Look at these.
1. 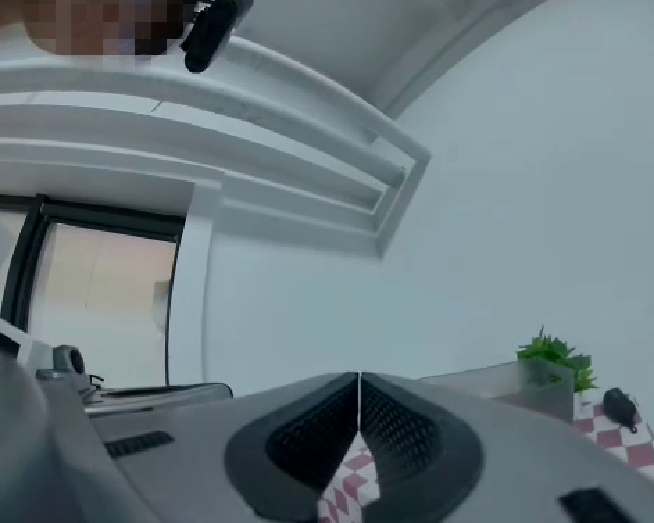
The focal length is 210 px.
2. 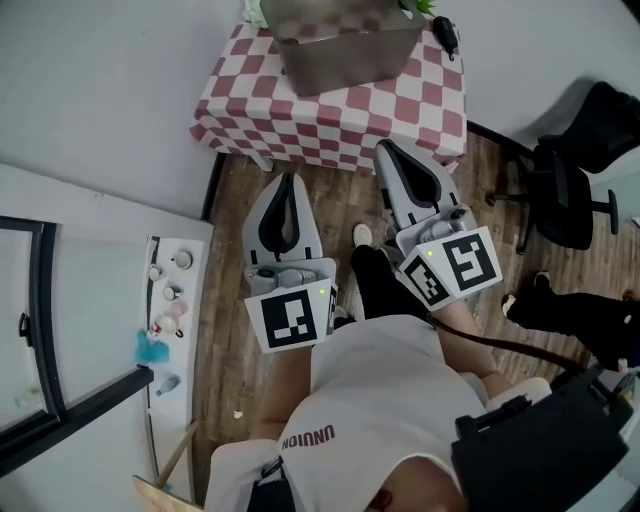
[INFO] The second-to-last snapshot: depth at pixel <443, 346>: 78.2 centimeters
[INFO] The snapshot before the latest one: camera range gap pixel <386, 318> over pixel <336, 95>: 36.3 centimeters
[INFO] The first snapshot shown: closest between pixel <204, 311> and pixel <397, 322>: pixel <204, 311>
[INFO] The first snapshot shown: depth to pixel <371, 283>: 110.3 centimeters
